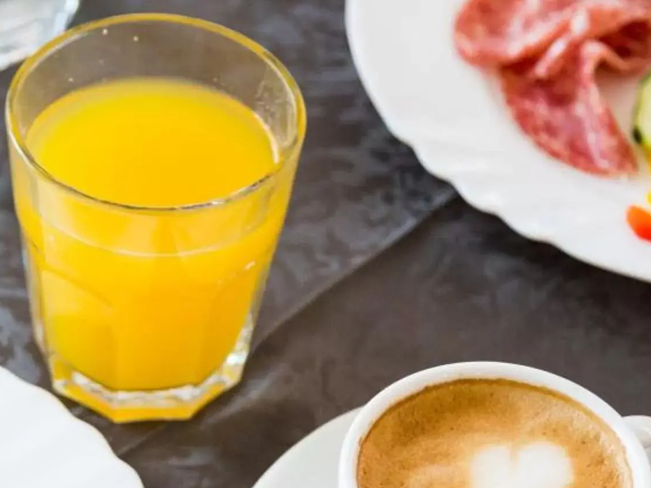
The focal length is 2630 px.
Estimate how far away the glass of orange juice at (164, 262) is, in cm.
76.7
